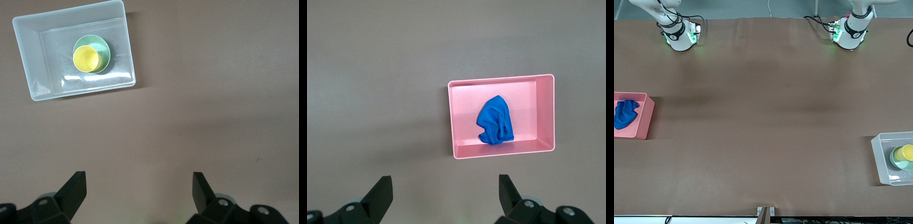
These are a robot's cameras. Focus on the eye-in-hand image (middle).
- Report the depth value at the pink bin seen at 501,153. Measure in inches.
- Estimated at 22.7 inches.
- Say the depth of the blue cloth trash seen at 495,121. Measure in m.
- Roughly 0.620 metres.
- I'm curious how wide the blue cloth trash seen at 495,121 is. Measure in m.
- I'd estimate 0.116 metres.
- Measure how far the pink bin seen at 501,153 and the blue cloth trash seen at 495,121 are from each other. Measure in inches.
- Just about 4.3 inches.
